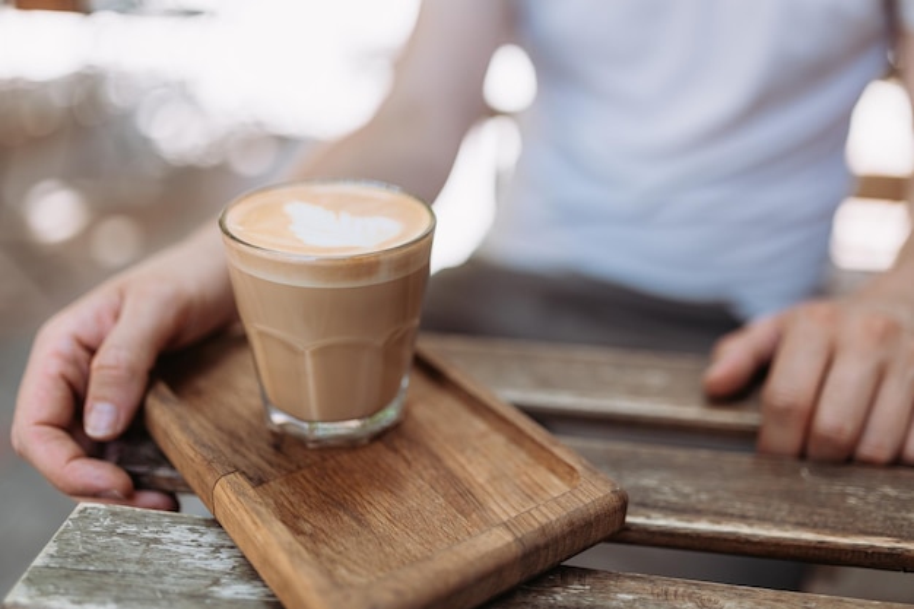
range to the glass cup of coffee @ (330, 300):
50.5 cm
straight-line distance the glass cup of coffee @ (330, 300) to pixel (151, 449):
10.7 cm
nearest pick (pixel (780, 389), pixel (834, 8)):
Pixel (780, 389)
